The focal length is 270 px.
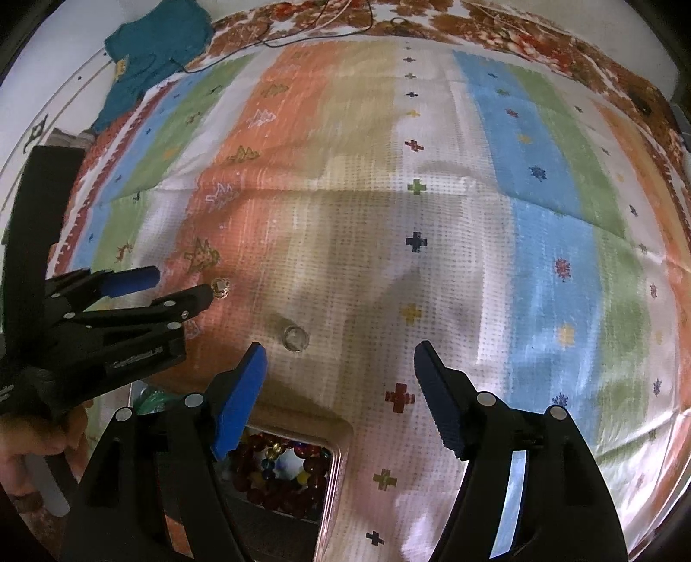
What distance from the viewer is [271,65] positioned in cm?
34.0

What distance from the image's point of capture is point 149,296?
0.211 metres

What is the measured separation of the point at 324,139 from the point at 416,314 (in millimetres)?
201

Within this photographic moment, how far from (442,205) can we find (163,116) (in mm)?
521

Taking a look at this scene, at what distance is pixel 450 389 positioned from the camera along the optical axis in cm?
8.2

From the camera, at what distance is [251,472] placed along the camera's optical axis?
0.498 ft

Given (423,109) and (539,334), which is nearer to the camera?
(539,334)

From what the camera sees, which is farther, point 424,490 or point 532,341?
point 532,341

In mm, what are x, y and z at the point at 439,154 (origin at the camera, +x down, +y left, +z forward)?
(-126, -92, 228)

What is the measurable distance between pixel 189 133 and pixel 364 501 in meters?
0.472

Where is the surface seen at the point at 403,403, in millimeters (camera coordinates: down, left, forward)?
(80, -38, 159)

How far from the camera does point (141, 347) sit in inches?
3.50

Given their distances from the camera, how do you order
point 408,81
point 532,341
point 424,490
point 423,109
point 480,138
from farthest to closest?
point 408,81 → point 423,109 → point 480,138 → point 532,341 → point 424,490

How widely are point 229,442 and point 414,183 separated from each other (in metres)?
0.225

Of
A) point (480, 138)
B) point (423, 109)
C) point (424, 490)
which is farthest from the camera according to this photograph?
point (423, 109)

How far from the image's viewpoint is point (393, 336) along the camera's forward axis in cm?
18.0

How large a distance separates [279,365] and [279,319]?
0.116 ft

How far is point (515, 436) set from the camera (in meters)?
0.061

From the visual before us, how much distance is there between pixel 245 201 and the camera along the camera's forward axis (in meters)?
0.237

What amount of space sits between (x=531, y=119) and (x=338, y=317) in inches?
14.37

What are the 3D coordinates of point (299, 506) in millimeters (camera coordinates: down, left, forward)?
(163, 33, 141)

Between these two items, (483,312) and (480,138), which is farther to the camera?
(480,138)

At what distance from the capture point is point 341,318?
19.2 cm
